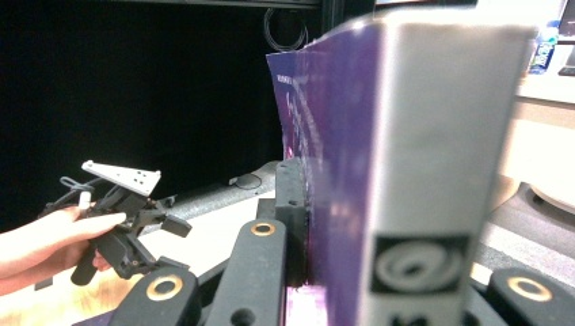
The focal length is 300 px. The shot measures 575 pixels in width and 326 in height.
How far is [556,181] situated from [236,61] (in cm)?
147.2

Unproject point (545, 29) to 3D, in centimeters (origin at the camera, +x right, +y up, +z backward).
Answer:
(104.7, 53.8, -118.3)

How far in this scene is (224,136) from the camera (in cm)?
157.4

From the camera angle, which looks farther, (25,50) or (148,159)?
(148,159)

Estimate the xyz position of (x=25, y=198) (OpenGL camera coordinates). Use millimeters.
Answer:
(-998, -139, -1116)

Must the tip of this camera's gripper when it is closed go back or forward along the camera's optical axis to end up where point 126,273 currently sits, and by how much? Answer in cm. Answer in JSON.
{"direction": "forward", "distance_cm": 20.8}

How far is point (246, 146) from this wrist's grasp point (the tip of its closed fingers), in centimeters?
160.5

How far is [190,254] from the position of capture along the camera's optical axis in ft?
1.507

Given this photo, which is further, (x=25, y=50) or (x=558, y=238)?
(x=558, y=238)

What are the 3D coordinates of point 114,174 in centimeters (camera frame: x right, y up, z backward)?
(-19.5, -1.3, -33.3)

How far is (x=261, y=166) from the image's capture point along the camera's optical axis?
6.048 feet

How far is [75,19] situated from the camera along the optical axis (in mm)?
1001

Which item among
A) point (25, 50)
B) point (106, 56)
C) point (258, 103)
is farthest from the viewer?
point (258, 103)

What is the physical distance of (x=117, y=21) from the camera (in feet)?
3.528

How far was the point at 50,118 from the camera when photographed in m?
1.067

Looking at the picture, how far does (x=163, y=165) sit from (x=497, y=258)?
1.566 meters

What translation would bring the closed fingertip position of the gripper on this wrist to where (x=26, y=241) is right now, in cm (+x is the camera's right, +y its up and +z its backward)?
(-28.0, -7.5, -19.3)

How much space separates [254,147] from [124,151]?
0.692 meters

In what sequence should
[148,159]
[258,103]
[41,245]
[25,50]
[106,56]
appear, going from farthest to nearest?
[258,103]
[148,159]
[106,56]
[25,50]
[41,245]

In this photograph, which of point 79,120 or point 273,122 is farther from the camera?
point 273,122

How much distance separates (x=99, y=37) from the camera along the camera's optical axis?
106.2 cm

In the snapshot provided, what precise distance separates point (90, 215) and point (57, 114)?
0.991m

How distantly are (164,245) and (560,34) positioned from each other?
5.843 ft

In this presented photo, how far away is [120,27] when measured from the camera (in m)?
1.090

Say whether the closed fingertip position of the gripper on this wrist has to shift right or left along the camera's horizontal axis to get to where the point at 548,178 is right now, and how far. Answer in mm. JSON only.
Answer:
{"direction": "right", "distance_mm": 1066}

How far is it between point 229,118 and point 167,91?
0.352 meters

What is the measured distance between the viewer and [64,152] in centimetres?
113.6
